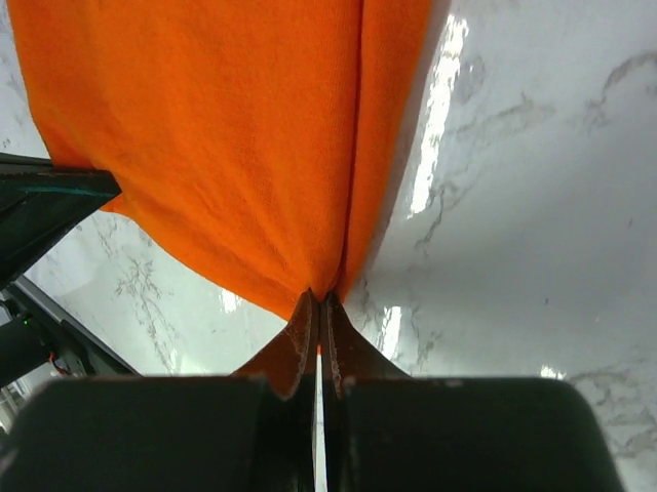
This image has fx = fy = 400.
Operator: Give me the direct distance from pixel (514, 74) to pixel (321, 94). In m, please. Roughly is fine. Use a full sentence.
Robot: Pixel (321, 94) lies at a distance from pixel (514, 74) of about 0.05 m.
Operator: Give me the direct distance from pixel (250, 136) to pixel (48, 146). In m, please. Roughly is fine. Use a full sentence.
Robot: Pixel (48, 146) lies at a distance from pixel (250, 136) of about 0.12 m.
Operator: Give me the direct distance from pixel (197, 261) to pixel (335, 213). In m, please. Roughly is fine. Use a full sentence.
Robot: Pixel (335, 213) lies at a distance from pixel (197, 261) of about 0.08 m.
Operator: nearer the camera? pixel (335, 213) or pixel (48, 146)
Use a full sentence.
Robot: In the depth comparison of pixel (335, 213) and pixel (48, 146), the closer one is pixel (335, 213).
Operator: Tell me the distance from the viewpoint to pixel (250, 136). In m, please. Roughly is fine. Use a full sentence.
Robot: Along the camera's viewing axis, pixel (250, 136) is 0.13 m out.
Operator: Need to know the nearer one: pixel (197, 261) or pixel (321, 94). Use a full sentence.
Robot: For pixel (197, 261) versus pixel (321, 94), closer to the camera is pixel (321, 94).
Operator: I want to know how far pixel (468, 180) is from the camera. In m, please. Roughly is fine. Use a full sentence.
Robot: The camera is separated from pixel (468, 180) by 0.11 m.
